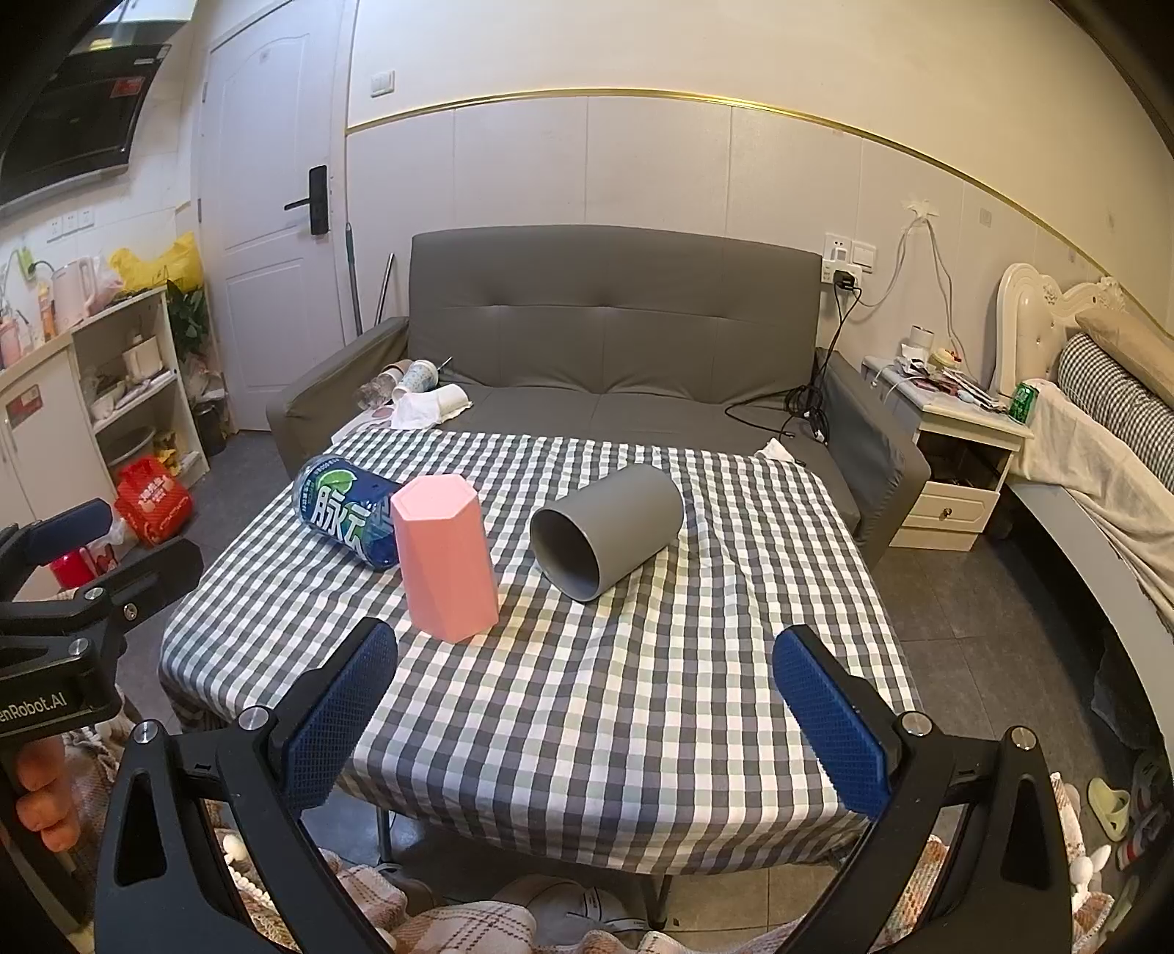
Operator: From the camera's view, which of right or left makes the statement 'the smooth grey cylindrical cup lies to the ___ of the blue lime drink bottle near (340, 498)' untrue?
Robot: left
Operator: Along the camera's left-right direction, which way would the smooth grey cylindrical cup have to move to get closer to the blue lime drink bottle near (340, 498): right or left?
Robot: left
